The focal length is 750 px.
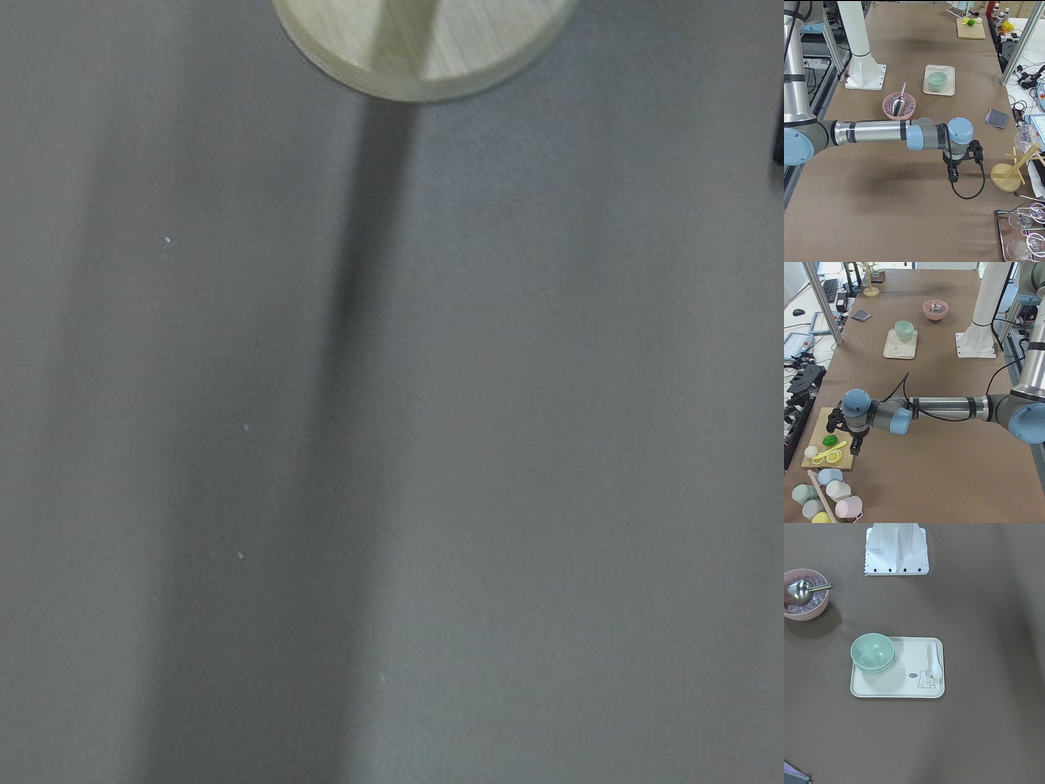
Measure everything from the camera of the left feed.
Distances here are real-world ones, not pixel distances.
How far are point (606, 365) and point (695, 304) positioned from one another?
4.7cm

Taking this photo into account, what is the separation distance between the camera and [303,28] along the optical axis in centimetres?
33.7

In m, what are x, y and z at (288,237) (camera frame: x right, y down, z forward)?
(-0.047, -0.070, 0.343)

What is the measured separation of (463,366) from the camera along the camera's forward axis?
338 millimetres

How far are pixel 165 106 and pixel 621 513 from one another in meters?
0.278

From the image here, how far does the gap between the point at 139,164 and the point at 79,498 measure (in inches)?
6.17

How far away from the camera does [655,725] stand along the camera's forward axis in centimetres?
32.9

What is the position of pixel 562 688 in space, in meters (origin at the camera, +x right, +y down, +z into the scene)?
(0.074, 0.129, 0.331)

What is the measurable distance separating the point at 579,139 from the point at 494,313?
8.8cm

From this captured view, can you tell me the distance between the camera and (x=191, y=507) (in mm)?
337

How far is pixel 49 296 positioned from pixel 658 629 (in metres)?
0.311

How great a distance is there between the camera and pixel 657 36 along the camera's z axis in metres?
0.345

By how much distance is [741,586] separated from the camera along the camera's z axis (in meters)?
0.331

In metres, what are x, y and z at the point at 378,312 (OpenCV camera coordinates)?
(-0.006, -0.036, 0.340)

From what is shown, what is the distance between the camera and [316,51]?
33.9 centimetres

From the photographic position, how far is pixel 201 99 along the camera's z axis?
34.8cm

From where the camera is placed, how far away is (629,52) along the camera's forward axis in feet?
1.132

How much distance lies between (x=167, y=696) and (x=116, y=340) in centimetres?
16.1
